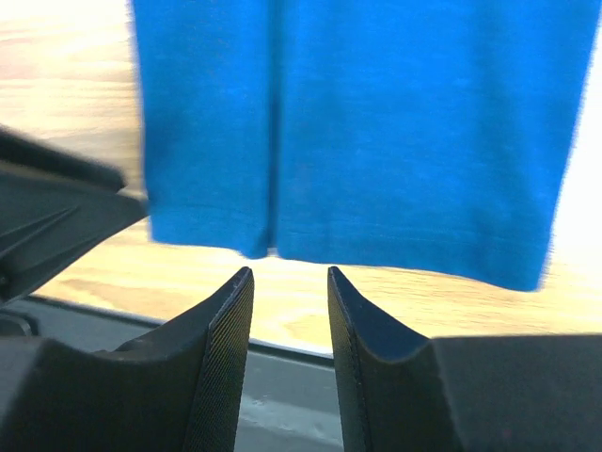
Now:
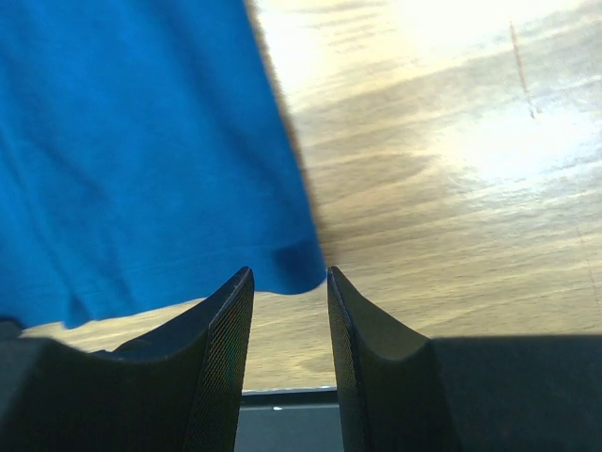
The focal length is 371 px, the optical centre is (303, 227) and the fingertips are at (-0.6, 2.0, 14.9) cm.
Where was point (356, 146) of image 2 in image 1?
out of view
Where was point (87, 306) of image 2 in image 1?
[280, 243]
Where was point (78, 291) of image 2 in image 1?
[282, 227]
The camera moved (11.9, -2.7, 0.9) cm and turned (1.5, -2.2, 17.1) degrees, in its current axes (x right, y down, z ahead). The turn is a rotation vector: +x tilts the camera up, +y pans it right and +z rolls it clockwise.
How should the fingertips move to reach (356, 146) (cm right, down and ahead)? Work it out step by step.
In image 1: out of view, so can't triangulate
Estimated depth ≈ 15.1 cm
Right of the camera = (x − centre x) × depth / focal length = (356 − 303) × 15.1 / 371 = 2.2 cm
Down from the camera = (y − centre y) × depth / focal length = (146 − 227) × 15.1 / 371 = -3.3 cm
From the fingertips = (right, down, depth) − fingertips = (2.2, -3.3, 15.1) − (-0.6, 2.0, 14.9) = (2.8, -5.3, 0.2) cm
If I closed now, would that point be between the fingertips? no
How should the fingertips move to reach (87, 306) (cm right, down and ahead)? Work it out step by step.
In image 1: (280, 243)
Lens distortion: small
Corrected for the turn = (280, 243) rotated by (-1.5, 2.2, -17.1) degrees = (301, 257)
Disparity in x = 301 − 87 = 214 px
Pixels from centre = 301 − 303 = -2 px
Depth = (focal length × move right − pixels from centre × move ahead) / disparity = (371 × 11.9 − (-2) × 0.9) / 214 = (4414.9 − (-1.8)) / 214 = 4416.7 / 214 = 20.6 cm
Right of the camera = (x − centre x) × depth / focal length = (87 − 303) × 20.6 / 371 = -12.0 cm
Down from the camera = (y − centre y) × depth / focal length = (306 − 227) × 20.6 / 371 = 4.4 cm
From the fingertips = (right, down, depth) − fingertips = (-12.0, 4.4, 20.6) − (-0.6, 2.0, 14.9) = (-11.4, 2.4, 5.7) cm
If I closed now, would that point be between the fingertips? no
